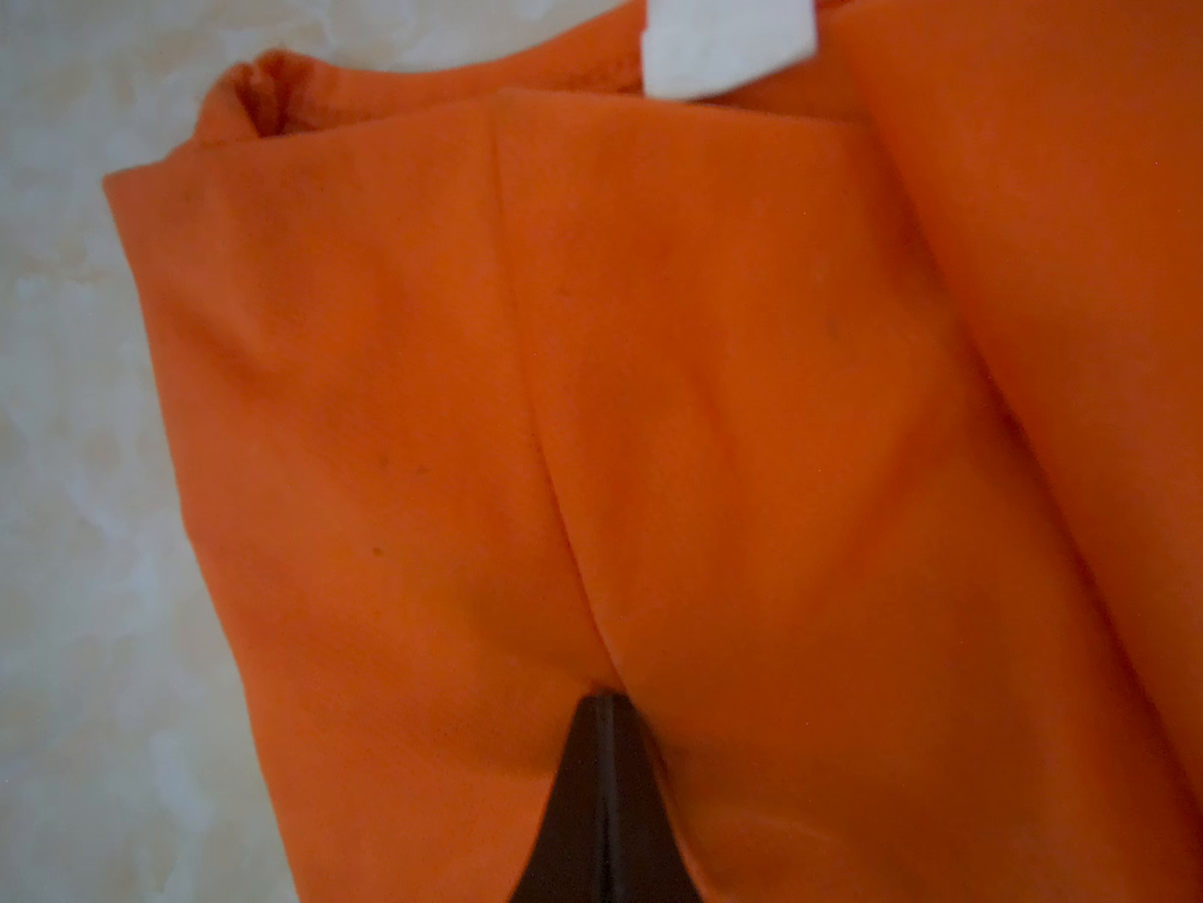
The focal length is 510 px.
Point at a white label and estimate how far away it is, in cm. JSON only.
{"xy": [726, 47], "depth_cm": 8.2}
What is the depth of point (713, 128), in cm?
8.1
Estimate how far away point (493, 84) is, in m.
0.093
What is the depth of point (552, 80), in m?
0.090
